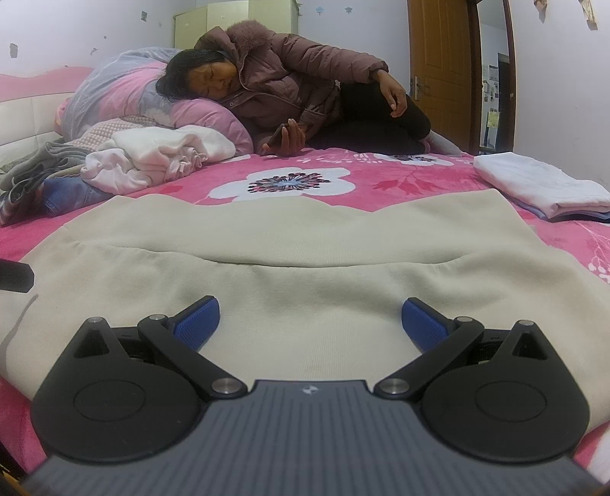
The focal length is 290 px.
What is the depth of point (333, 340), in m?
0.131
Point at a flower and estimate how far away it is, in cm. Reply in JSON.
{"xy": [267, 185], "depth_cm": 48.8}
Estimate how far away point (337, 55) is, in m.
0.727
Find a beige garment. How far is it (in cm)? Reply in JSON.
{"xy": [310, 281], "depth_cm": 15.8}
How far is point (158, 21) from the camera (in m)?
1.621
